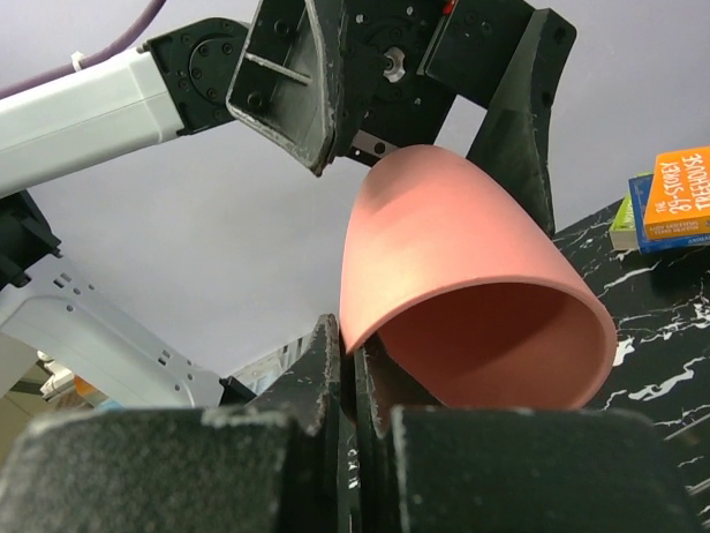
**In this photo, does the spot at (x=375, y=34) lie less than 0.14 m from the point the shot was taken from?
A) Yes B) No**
B

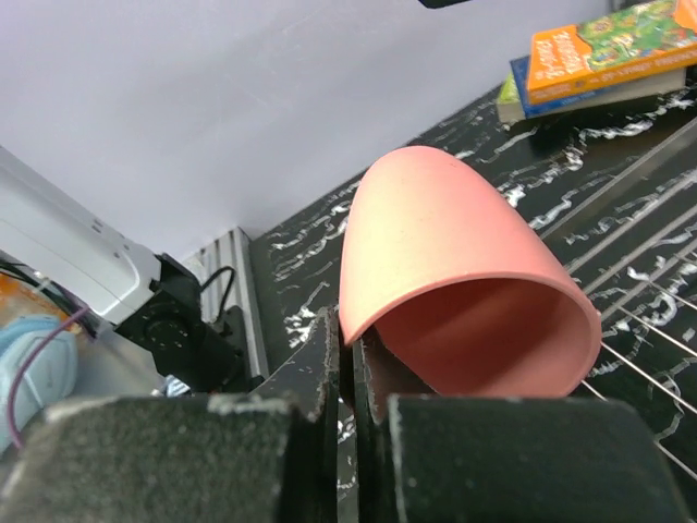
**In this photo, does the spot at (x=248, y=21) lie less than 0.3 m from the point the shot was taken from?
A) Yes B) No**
B

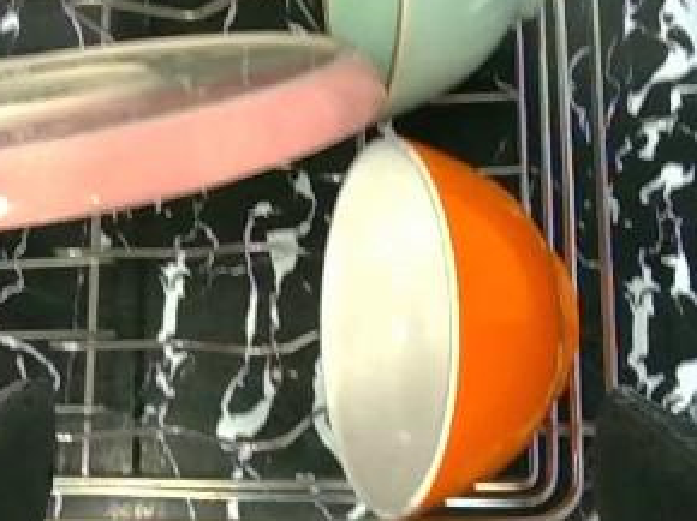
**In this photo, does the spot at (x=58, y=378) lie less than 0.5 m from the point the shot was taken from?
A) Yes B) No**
A

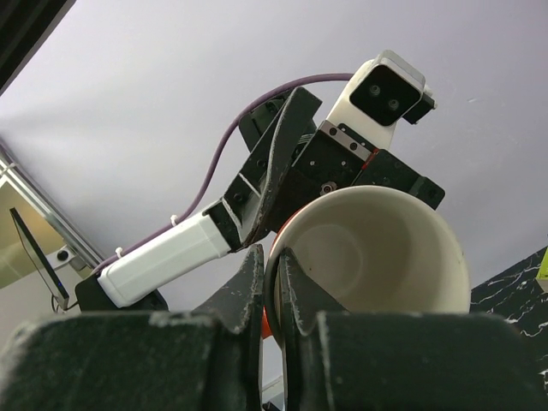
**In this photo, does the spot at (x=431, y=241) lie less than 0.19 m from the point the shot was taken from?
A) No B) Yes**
B

